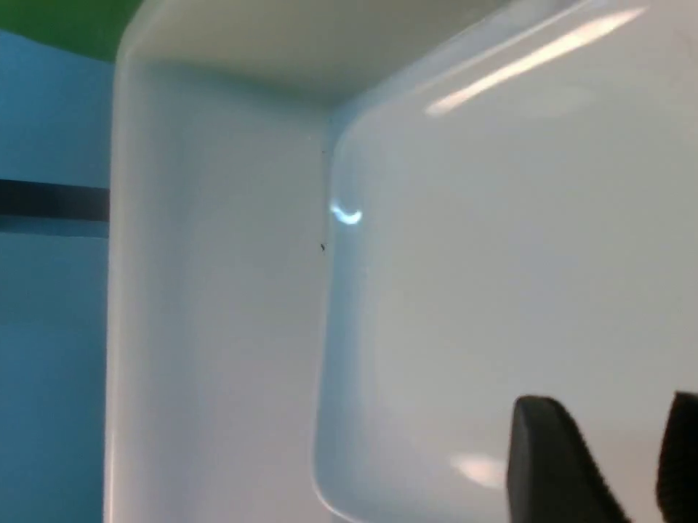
sensor-to-pixel (137, 351) distance: 15.5 inches
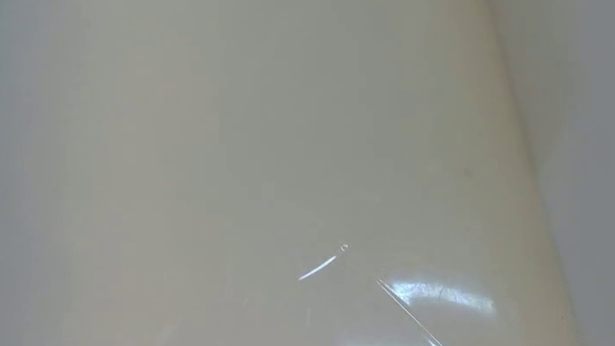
sensor-to-pixel (246, 300) distance: 14.4 inches
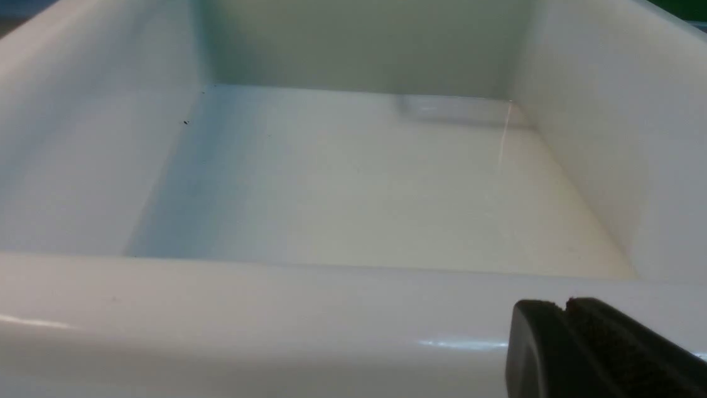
sensor-to-pixel (307, 112) distance: 21.3 inches
